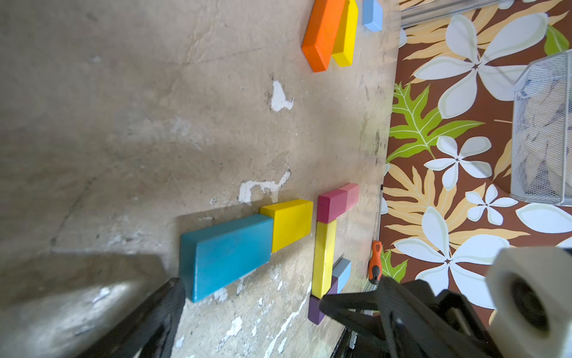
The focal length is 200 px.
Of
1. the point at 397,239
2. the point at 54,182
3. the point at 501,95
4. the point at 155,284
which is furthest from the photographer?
the point at 397,239

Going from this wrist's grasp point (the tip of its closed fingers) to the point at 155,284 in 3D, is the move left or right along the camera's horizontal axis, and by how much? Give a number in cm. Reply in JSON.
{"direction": "left", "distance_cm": 6.2}

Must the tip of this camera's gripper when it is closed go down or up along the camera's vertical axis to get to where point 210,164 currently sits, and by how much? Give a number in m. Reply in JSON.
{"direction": "up", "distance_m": 0.057}

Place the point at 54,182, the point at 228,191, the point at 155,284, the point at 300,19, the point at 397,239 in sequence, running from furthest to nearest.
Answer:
the point at 397,239 > the point at 300,19 > the point at 228,191 > the point at 155,284 > the point at 54,182

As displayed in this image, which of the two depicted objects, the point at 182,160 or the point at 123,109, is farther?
the point at 182,160

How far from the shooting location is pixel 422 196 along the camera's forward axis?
61.4 centimetres

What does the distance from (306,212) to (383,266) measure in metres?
0.65

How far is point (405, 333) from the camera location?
0.267 feet

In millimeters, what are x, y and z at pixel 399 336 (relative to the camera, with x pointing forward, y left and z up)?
(84, -48, -63)

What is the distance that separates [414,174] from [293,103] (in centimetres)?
60.5

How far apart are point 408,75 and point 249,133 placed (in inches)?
27.35

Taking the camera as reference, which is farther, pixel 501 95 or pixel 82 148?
pixel 501 95

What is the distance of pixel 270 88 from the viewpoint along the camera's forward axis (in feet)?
0.48

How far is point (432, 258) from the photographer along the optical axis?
605 mm

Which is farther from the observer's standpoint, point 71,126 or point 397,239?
point 397,239

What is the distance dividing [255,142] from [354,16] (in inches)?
7.64

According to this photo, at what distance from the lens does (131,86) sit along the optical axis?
3.13 inches

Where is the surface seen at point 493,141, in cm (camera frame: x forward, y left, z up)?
(51.8, -54.3, 8.3)

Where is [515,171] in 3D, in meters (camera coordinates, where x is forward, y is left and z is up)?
(0.462, -0.534, 0.009)

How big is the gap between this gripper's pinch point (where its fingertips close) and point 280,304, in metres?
0.12

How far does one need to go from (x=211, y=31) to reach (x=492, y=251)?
767 mm

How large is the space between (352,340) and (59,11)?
56.7cm

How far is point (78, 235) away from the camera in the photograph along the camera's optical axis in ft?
0.24

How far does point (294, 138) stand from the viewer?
17.9 centimetres

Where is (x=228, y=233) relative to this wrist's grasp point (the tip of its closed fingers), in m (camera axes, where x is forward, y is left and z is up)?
(0.016, 0.031, 0.021)

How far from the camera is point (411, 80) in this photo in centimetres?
62.2

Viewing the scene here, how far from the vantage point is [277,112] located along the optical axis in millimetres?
157
